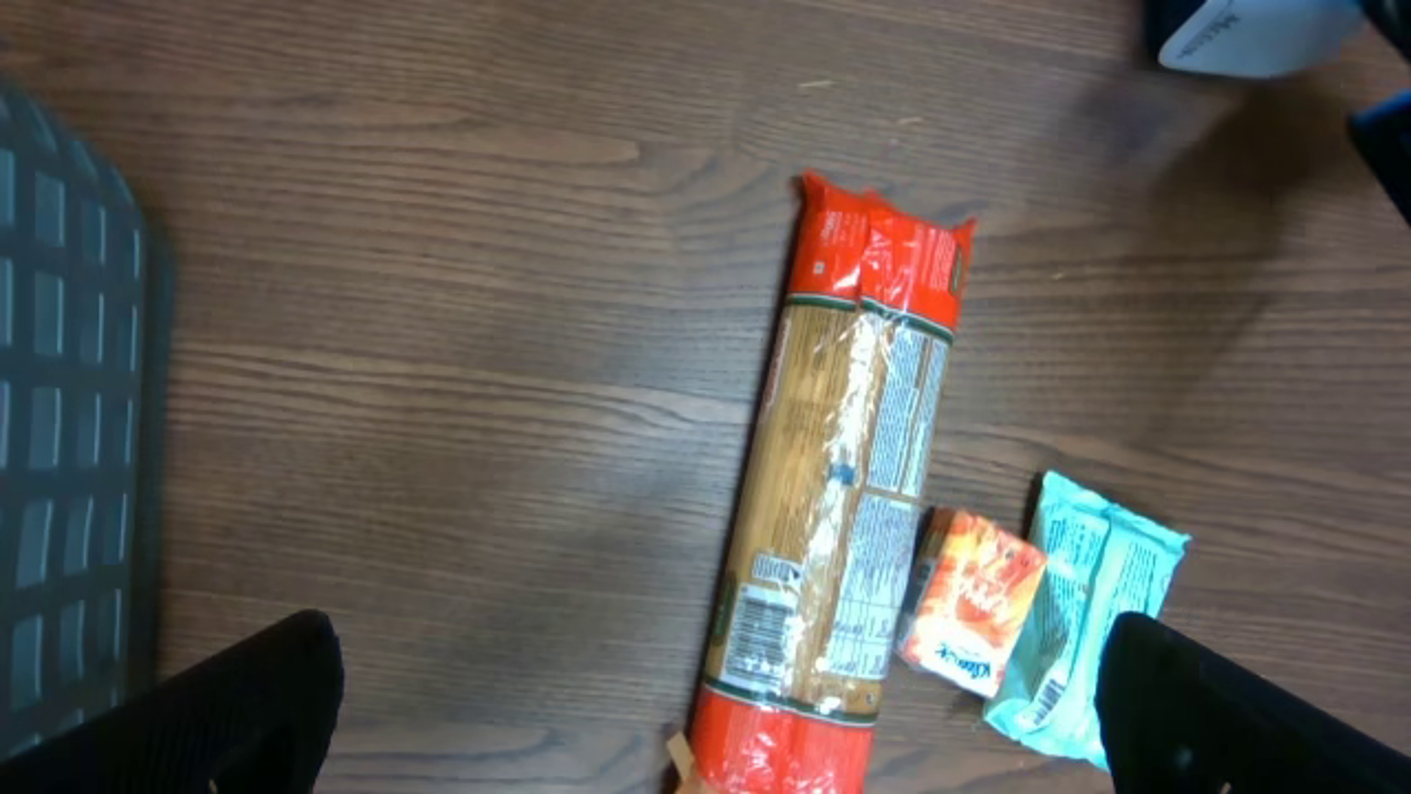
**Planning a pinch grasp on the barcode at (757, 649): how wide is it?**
about 2.4 centimeters

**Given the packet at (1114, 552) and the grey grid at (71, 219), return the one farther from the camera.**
the packet

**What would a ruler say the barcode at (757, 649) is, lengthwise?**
about 4.1 centimeters

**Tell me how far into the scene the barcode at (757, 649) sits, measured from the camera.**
about 31.6 centimeters

